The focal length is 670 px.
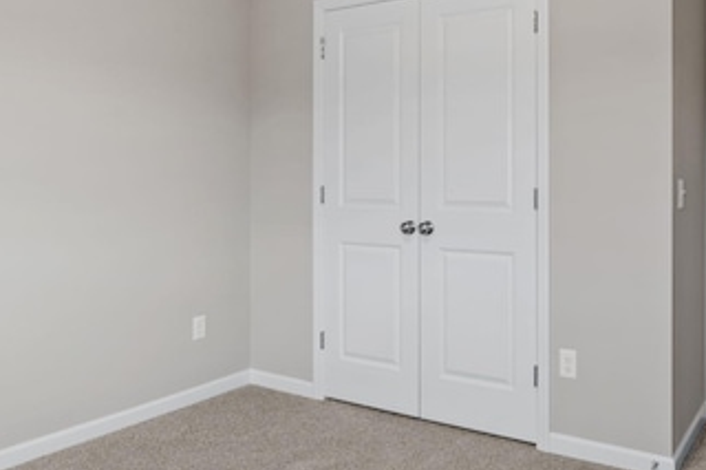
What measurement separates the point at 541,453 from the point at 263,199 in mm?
2036

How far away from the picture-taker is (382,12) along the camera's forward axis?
3.31m

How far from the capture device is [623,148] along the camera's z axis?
2589mm

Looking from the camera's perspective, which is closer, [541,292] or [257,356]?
[541,292]

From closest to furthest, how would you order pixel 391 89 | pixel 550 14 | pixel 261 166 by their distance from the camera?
pixel 550 14 < pixel 391 89 < pixel 261 166

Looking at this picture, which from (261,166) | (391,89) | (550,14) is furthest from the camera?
(261,166)

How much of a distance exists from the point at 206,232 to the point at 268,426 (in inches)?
42.7

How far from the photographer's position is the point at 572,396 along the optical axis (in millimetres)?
2831

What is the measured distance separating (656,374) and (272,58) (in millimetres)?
2599

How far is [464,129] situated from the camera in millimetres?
3069

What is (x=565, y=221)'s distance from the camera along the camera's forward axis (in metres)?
2.78

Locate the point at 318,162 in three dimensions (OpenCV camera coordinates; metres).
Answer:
(-0.17, -0.40, 3.64)

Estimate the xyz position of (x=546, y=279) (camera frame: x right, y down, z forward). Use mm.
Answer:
(848, 190, 2862)

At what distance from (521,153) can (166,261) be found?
1.89 meters

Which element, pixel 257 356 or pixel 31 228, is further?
pixel 257 356

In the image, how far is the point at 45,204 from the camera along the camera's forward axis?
312 centimetres

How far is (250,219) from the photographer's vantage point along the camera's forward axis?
13.2ft

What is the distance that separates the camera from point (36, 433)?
10.4 ft

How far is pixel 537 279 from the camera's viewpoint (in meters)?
2.89

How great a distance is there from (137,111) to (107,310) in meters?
0.95

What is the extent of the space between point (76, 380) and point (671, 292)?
262cm

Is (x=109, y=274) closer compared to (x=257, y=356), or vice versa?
(x=109, y=274)

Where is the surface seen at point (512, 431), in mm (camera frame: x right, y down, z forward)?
(731, 877, 3026)
